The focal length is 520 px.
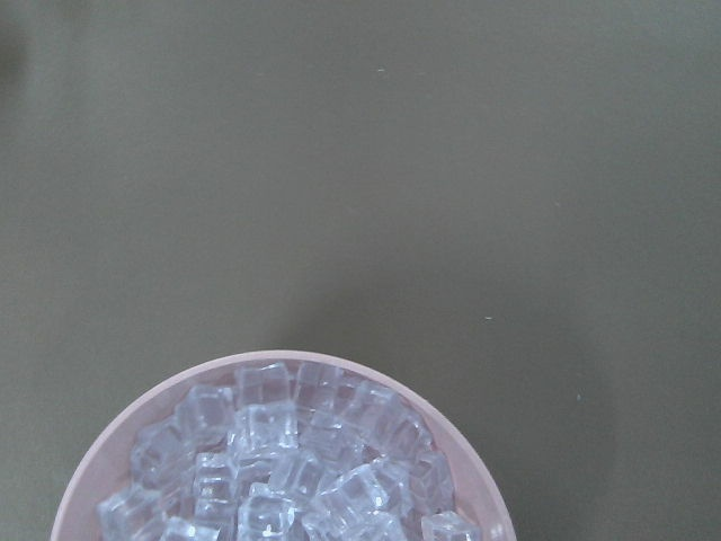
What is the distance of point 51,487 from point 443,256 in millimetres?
278

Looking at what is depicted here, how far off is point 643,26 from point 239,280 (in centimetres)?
29.2

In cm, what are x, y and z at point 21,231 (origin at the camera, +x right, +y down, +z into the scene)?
(-21.2, -2.6, 32.7)

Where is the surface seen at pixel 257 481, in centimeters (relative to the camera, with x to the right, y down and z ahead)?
(-5.0, 10.1, 25.5)

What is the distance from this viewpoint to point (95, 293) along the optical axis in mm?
323

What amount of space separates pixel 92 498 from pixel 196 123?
21.6cm

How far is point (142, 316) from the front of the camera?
32.2cm

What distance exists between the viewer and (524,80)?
0.32 meters

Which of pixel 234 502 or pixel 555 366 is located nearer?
pixel 234 502

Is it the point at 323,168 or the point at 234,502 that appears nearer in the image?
the point at 234,502

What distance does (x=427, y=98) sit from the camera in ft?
1.05

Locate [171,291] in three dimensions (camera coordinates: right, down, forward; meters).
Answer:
(-0.116, 0.011, 0.322)

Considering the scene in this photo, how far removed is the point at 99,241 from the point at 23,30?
14.6cm

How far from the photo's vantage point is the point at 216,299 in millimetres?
321

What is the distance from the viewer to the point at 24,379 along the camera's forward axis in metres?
0.32

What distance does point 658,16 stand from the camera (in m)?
0.32

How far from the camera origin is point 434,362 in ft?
1.03

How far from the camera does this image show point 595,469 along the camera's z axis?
309 mm

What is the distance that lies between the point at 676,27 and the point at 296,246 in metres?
0.27

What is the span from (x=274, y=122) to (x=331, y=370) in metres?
0.16

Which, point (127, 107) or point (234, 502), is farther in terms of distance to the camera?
point (127, 107)
